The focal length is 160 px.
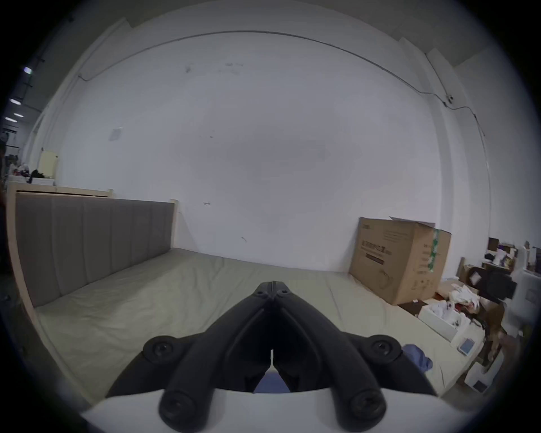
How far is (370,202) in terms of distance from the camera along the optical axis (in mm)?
1229

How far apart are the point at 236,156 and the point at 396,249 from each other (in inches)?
50.26

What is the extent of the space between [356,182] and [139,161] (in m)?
1.958

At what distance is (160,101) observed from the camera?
3.589 ft

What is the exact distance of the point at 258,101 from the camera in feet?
3.794

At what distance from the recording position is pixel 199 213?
115.9 cm

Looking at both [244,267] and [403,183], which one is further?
[403,183]

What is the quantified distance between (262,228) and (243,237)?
16.2 centimetres

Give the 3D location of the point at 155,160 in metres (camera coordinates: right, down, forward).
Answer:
(-1.010, -0.499, 1.119)

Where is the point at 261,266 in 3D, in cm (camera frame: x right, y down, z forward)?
(-7.0, 35.4, 111.9)

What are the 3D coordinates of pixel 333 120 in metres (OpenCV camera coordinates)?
(0.561, -0.865, 1.191)

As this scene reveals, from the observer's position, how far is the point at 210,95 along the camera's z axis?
113.1cm

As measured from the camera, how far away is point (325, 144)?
3.924ft

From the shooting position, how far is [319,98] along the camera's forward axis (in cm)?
117.8

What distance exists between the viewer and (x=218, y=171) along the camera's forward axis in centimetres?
115.9

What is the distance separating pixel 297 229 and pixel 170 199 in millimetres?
1053

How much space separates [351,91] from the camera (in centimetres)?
118.1

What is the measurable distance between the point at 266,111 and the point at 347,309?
1.490m

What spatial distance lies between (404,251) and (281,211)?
0.876 metres

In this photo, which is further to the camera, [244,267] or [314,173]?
[314,173]
